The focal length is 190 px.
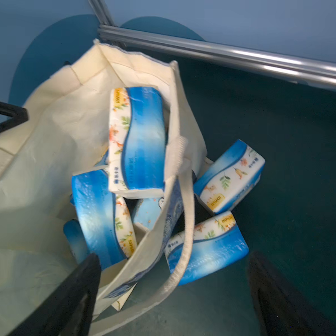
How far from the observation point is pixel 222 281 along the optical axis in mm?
374

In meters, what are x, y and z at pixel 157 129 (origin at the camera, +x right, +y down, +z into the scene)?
(-0.014, -0.048, 0.249)

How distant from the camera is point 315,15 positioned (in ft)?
1.117

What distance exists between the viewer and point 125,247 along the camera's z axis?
0.294 meters

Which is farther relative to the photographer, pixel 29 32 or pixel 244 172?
pixel 29 32

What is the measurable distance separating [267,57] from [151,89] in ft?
1.141

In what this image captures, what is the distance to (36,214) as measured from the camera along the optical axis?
30.4cm

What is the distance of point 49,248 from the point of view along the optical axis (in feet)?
1.117

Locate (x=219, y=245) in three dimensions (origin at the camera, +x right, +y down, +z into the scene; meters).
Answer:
(0.085, 0.121, 0.320)

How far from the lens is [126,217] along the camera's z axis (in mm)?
295

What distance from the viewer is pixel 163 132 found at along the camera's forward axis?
0.250 metres

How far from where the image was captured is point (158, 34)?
58.5 cm

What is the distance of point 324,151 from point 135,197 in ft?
1.391

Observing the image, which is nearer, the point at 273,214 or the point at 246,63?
the point at 273,214

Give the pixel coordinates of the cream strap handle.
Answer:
(189, 223)

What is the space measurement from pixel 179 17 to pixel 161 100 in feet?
1.262

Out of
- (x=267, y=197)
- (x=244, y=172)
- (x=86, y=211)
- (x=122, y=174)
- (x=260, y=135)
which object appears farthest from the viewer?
(x=260, y=135)

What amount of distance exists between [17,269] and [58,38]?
0.565m
